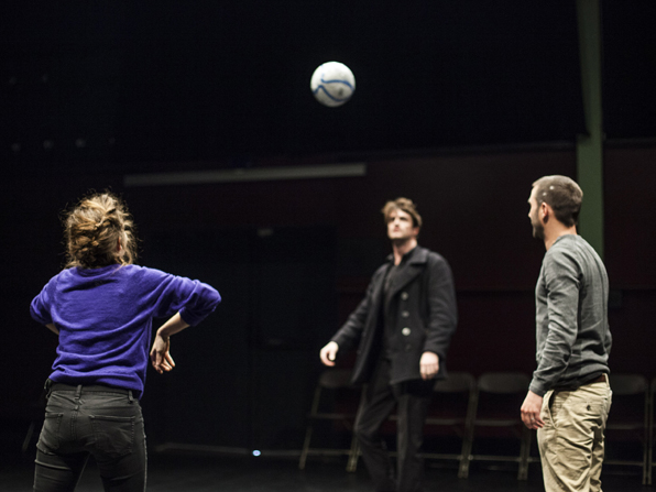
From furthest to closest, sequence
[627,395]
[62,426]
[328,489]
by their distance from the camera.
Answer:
[627,395] → [328,489] → [62,426]

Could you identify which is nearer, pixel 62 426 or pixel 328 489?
pixel 62 426

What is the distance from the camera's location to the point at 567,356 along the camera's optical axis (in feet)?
9.02

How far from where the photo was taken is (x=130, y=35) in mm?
7921

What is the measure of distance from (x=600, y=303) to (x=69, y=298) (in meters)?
1.99

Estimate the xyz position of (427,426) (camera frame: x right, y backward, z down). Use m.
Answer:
(0.97, -7.10, 1.75)

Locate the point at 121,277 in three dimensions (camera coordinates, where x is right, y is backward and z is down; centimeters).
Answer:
(-73, -256, 11)

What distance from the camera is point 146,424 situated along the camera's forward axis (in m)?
7.64

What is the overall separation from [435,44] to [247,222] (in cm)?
265

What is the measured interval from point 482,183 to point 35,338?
17.2 feet

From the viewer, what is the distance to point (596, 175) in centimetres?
695

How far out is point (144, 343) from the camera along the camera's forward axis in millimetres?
2600

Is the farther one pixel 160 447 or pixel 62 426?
pixel 160 447

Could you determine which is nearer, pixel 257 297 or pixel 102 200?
pixel 102 200

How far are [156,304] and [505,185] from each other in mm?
5244

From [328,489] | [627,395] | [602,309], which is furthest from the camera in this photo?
[627,395]

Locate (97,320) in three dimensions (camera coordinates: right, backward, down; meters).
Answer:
(-0.80, -2.50, 0.26)

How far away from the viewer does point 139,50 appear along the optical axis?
7857 mm

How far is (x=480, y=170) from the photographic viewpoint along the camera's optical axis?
7.25 m

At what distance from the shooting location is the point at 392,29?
7.24 metres

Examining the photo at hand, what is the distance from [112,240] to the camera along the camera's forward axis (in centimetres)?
258

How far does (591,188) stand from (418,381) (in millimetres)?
3418

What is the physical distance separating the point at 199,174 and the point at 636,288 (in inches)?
179
